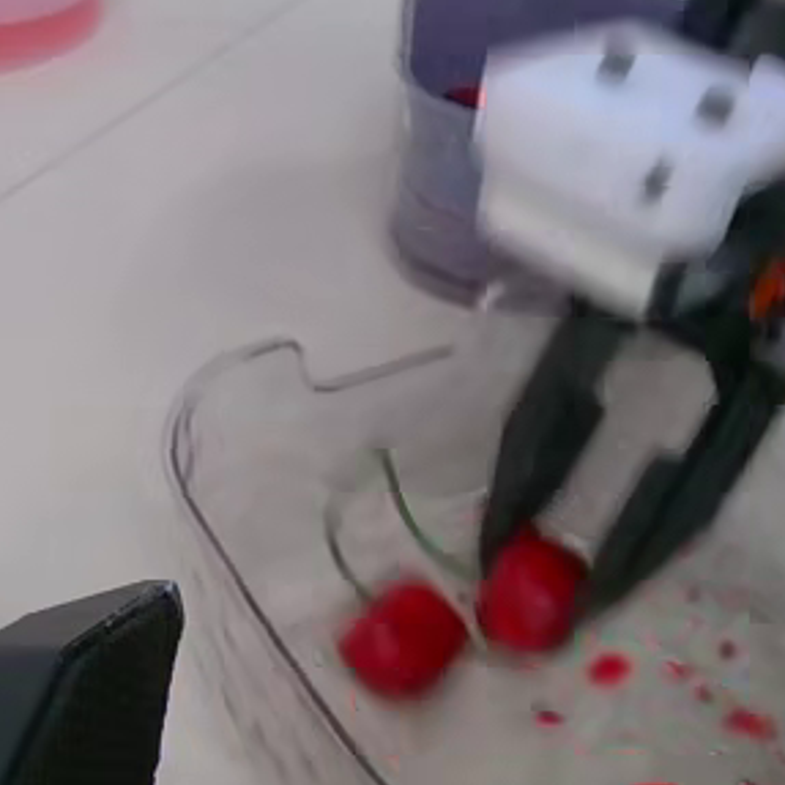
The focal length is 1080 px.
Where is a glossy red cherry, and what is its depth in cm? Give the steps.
Location: (403, 644)
Edge pixels: (363, 683), (446, 599)
Span in pixels = sqrt((446 - 363)^2 + (683 - 599)^2) = 118 px
Actual span ≈ 2.9 cm
Depth = focal length * actual span / span in pixels = 1080 * 2.9 / 118 = 26.5 cm
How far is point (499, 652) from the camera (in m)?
0.275
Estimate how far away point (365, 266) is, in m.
0.405
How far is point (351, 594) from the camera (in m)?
0.280
